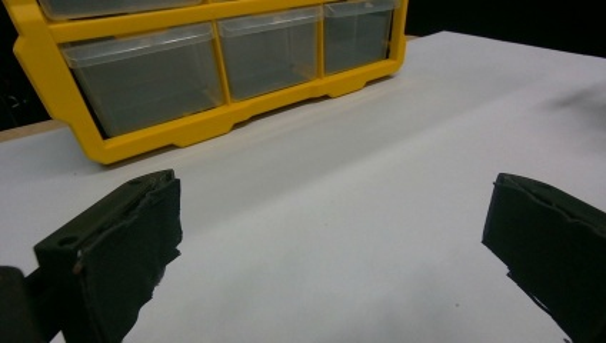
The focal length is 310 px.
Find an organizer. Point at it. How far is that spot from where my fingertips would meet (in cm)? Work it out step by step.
Where the fingertips would meet: pixel (329, 192), depth ≈ 11.4 cm
Organizer: pixel (150, 77), depth ≈ 27.2 cm
Forward = object depth − fingertip depth = 27.2 − 11.4 = 15.8 cm
Right of the fingertips ≈ -14.4 cm
Down from the fingertips ≈ -9.0 cm
Total distance = √(forward² + right² + down²) = √(15.8² + (-14.4)² + (-9.0)²) = 23.2 cm
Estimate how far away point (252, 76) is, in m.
0.327
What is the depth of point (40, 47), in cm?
21.3
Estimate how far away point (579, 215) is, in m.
0.065
